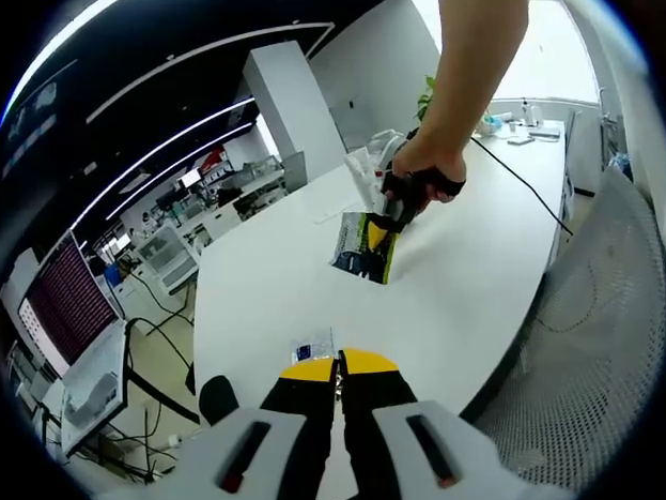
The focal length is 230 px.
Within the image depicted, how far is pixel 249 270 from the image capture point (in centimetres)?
60.1

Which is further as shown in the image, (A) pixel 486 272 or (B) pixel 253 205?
(B) pixel 253 205

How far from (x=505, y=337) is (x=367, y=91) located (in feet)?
11.520

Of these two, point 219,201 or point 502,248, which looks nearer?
point 502,248

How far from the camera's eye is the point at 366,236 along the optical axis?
0.408 m

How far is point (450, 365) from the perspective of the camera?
0.665ft

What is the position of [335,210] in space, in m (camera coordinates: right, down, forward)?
(0.007, -0.129, 0.729)

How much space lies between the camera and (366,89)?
8.834ft

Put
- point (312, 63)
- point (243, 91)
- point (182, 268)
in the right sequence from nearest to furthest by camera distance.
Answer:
point (182, 268), point (312, 63), point (243, 91)

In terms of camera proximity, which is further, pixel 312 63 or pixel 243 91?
pixel 243 91

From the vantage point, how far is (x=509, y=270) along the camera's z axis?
0.859 feet

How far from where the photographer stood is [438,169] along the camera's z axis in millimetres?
270

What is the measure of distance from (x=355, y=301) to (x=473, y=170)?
1.931ft

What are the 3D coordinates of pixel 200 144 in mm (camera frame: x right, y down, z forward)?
(-3309, -2628, 4471)

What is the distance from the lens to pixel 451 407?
0.532ft

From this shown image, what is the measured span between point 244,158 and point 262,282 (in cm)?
538.0

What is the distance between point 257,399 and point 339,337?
0.151 meters

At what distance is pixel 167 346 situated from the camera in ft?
5.530

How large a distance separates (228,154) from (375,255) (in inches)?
221.11

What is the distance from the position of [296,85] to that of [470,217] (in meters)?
3.039

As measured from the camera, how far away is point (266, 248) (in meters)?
0.683

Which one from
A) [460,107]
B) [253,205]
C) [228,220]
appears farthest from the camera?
[253,205]

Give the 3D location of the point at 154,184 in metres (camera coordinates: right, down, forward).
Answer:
(-4.465, -1.616, 4.158)
